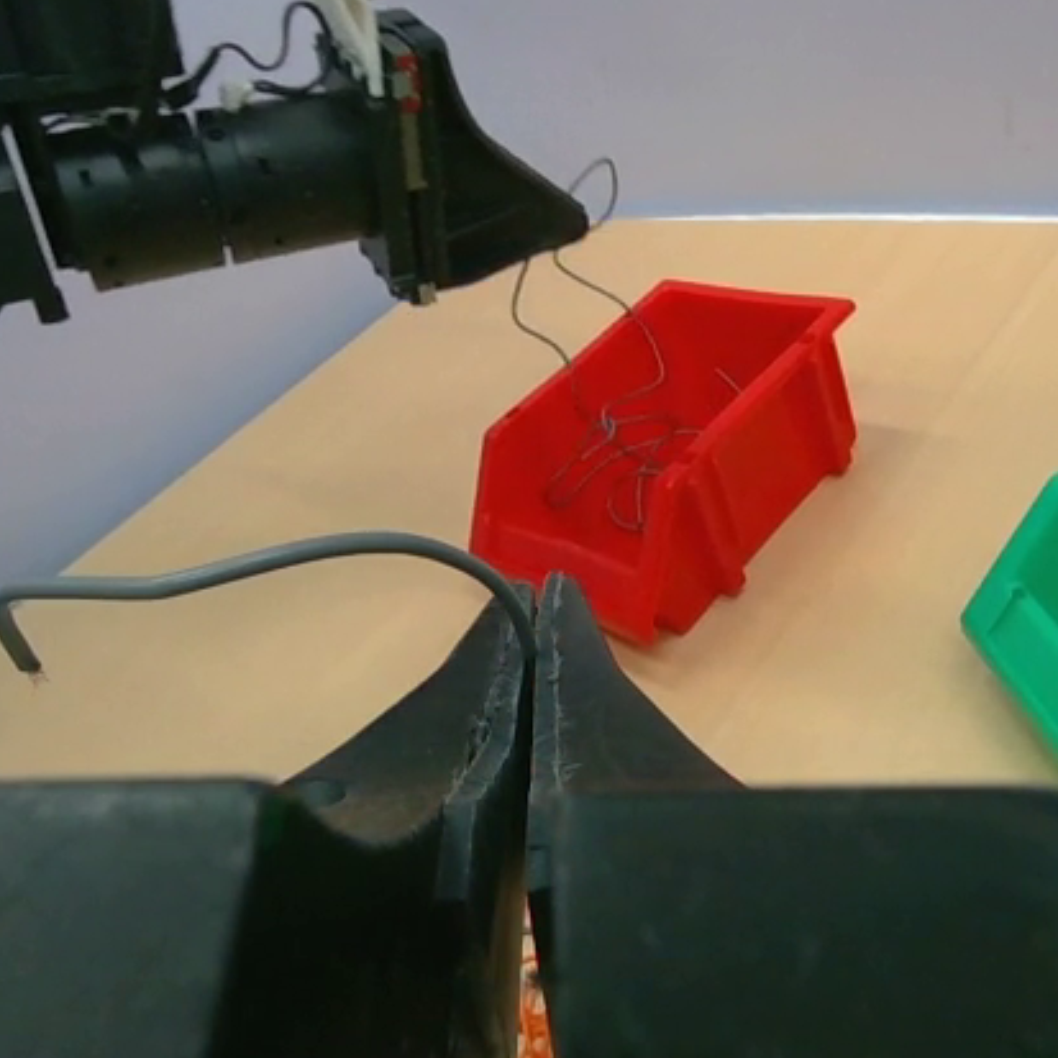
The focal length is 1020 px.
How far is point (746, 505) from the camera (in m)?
0.451
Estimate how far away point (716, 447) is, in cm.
41.5
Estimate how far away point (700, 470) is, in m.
0.413
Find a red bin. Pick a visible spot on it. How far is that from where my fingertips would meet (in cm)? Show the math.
Where the fingertips would meet: pixel (540, 604), depth: about 14.9 cm
Red bin: pixel (603, 480), depth: about 52.8 cm
Ahead = object depth - fingertip depth = 52.8 - 14.9 = 37.9 cm
Right of the fingertips: about 1.9 cm
Down from the fingertips: about -1.6 cm
Distance = sqrt(ahead^2 + right^2 + down^2) = sqrt(37.9^2 + 1.9^2 + (-1.6)^2) = 38.0 cm
